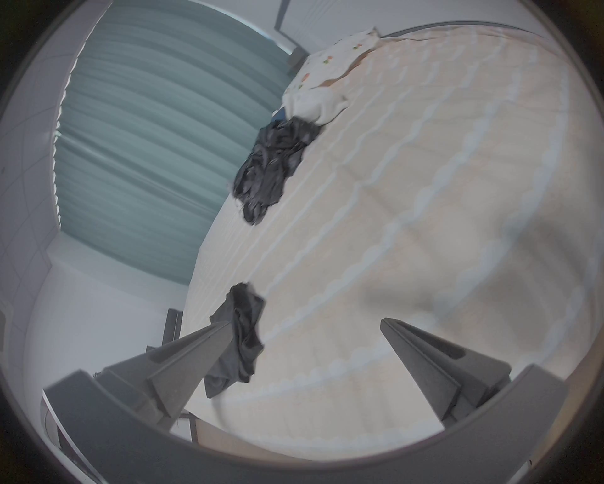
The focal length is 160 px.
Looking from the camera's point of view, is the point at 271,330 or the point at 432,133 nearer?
the point at 432,133

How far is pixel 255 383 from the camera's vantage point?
0.206m

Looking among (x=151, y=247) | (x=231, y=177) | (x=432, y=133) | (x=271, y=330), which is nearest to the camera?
(x=432, y=133)

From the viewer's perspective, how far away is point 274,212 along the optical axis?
14.91 inches

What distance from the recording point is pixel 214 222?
1295 millimetres

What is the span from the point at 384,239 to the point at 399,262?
0.028 meters

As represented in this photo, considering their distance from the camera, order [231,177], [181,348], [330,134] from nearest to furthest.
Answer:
[181,348] → [330,134] → [231,177]

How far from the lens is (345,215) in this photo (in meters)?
0.205

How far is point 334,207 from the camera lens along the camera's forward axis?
225 millimetres

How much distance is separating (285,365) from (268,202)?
34.1cm

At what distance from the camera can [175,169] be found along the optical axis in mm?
1280

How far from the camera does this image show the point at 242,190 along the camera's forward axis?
1.373 ft

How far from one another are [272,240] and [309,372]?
0.242 meters

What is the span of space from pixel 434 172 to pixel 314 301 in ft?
0.639

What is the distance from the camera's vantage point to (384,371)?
0.339ft

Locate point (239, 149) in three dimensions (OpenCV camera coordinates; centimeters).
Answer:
(-58.5, -87.1, 135.5)

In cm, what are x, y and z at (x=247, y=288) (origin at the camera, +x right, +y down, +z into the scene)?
(-11.9, 10.0, 34.1)

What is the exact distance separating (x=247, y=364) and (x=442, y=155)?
15.35 inches

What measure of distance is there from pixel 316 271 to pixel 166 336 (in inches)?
113.13

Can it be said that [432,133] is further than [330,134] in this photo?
No

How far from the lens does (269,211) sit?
15.94 inches

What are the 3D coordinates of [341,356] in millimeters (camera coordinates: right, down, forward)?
(38, 111, 137)

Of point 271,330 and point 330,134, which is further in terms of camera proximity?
point 330,134
